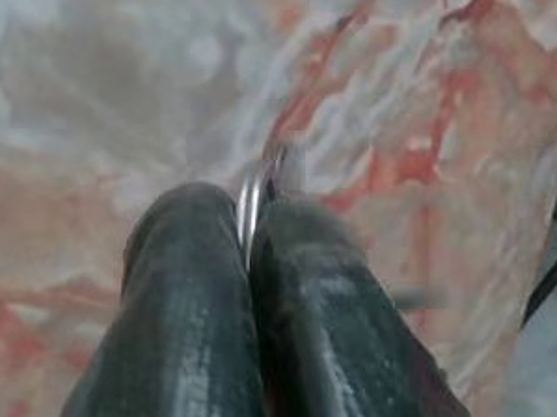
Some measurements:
As far as I can tell, pixel (543, 97) is 66.5 cm from the camera.
The photo places pixel (40, 401) at a depth of 50.5 cm.
Going straight from pixel (291, 118) to pixel (244, 120) covers 3.8 cm.
In this image, the depth of pixel (190, 110) is roughly 46.7 cm.
The range from the camera to pixel (244, 120) is 49.4 cm.
The range from the camera to pixel (291, 118) is 51.6 cm.
Relative to the camera, pixel (362, 4) sits at a depth of 50.6 cm.
